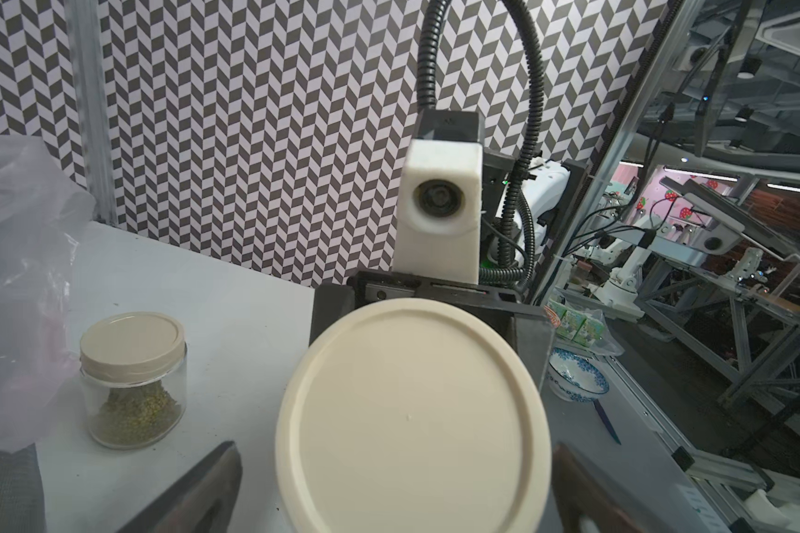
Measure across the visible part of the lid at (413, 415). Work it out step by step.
Real size ≈ 7.5 cm
Edges: (279, 415), (544, 415)
Size in the image = 544 - 279 = 265 px
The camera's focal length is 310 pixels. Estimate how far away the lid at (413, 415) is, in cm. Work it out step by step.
Depth = focal length × real size / size in the image = 310 × 7.5 / 265 = 8.8 cm
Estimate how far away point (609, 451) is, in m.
0.502
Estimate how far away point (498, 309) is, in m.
0.159
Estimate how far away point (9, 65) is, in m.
0.515
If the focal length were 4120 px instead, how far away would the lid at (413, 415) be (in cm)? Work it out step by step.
Depth = focal length × real size / size in the image = 4120 × 7.5 / 265 = 116.6 cm
